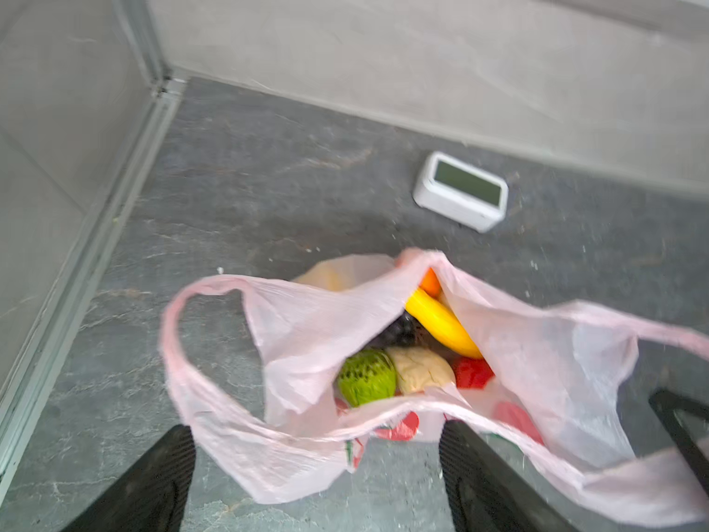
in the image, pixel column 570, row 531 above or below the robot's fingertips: below
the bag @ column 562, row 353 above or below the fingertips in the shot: above
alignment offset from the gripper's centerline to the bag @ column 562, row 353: 195 mm to the right and 82 mm down
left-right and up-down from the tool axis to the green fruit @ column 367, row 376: 57 mm to the right and 173 mm down
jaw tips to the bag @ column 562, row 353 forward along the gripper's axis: 128 mm
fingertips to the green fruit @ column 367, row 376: 269 mm
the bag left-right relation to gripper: right
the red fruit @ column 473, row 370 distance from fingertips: 324 mm
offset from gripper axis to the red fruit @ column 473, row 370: 179 mm to the right and 174 mm down
